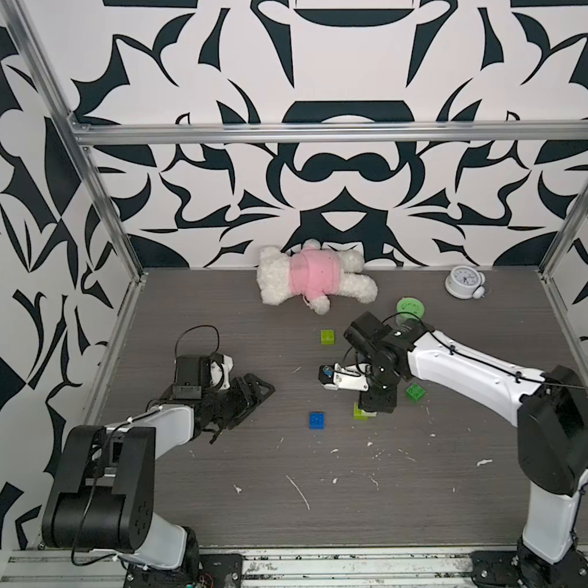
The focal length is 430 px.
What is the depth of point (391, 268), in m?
1.271
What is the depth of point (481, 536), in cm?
80.2
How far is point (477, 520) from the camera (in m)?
0.822
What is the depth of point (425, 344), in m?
0.629
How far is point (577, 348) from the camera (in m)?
1.128
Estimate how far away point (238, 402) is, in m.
0.837
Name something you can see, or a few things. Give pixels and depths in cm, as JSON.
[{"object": "green lego brick", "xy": [414, 393], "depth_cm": 96.8}, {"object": "white alarm clock", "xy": [462, 281], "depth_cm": 115.9}, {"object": "white plush teddy pink shirt", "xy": [316, 274], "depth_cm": 109.6}]
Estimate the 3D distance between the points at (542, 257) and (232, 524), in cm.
107.5
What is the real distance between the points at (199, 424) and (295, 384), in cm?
34.0
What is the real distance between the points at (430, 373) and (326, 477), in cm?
37.6
